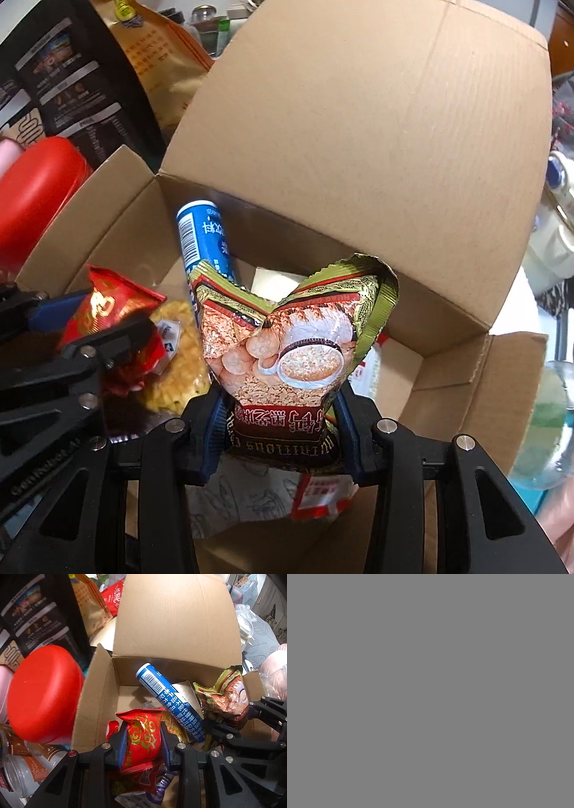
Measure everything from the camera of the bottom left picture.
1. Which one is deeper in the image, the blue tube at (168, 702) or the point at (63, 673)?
the blue tube at (168, 702)
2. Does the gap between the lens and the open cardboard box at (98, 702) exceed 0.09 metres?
yes
